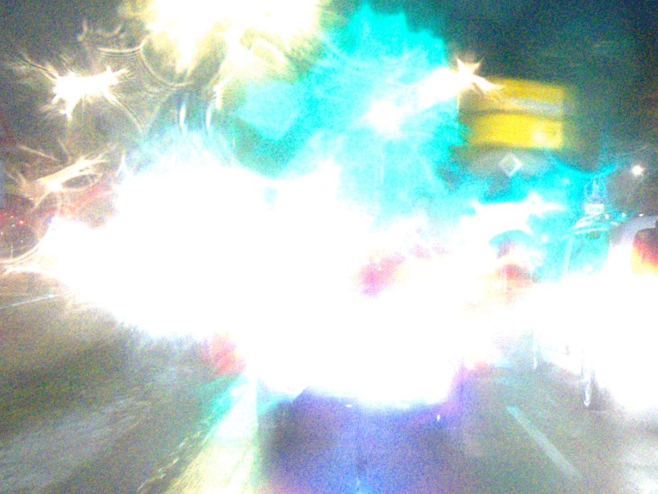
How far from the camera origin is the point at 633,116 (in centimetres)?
2797

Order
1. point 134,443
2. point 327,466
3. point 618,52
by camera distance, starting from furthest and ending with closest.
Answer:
point 618,52 → point 327,466 → point 134,443

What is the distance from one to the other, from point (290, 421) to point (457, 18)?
25873 mm

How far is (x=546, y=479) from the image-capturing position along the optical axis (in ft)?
22.3

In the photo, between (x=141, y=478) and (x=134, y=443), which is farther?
(x=134, y=443)

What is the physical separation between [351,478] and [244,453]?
2.67ft

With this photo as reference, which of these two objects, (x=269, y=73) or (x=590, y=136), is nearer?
(x=590, y=136)

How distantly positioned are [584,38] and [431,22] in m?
4.82

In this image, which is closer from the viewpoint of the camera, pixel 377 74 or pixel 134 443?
pixel 134 443

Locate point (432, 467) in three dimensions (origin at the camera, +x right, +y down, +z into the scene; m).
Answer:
(0.78, 1.59, 7.79)

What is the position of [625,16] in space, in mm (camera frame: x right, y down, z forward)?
(9166, -6811, 31417)

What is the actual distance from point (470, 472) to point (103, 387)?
3.88 meters

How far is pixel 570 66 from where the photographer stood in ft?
105

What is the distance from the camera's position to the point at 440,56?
32365 millimetres

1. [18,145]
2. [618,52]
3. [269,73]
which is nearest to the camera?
[18,145]

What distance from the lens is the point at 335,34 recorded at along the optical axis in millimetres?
74446

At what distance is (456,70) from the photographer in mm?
32246

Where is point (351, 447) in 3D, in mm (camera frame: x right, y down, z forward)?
(171, 1441, 7822)

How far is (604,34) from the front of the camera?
3175cm

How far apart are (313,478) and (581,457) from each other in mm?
2083

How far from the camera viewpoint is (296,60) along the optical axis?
74054 millimetres

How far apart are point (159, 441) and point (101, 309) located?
60.9 inches

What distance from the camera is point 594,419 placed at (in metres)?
8.73
